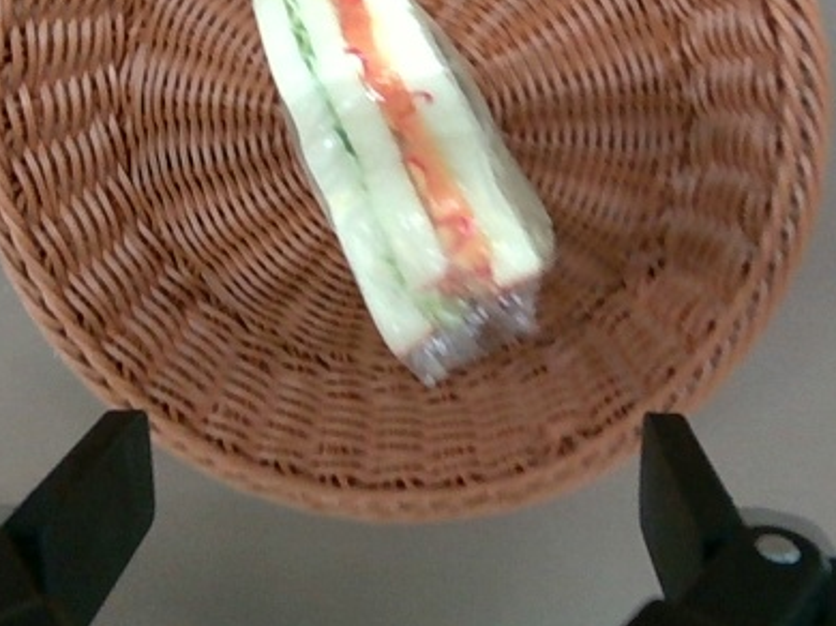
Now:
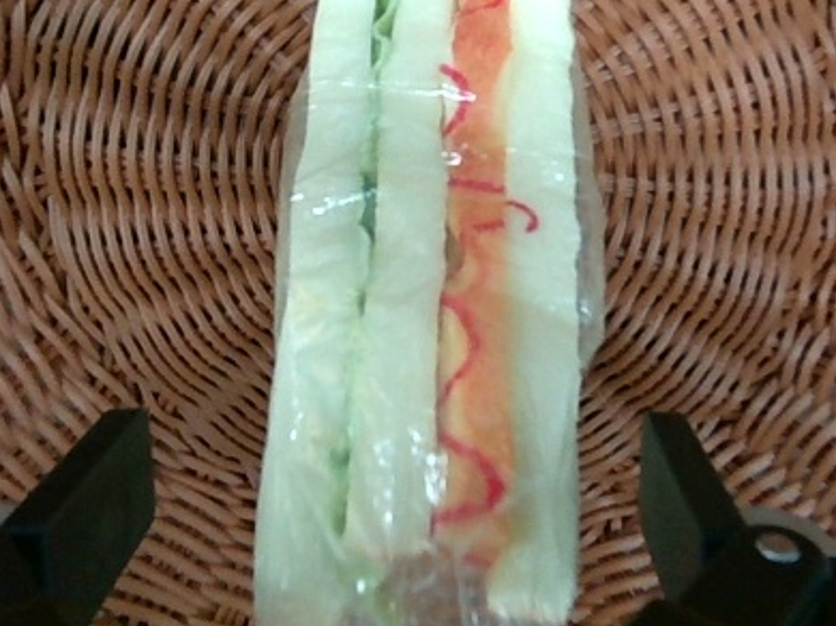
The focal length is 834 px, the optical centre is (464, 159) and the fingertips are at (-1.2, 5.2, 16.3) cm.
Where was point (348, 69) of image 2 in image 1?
[299, 82]
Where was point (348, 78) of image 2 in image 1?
[301, 85]
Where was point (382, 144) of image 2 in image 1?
[336, 107]
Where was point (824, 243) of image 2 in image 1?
[683, 102]
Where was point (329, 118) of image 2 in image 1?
[302, 110]
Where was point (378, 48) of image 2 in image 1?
[309, 61]
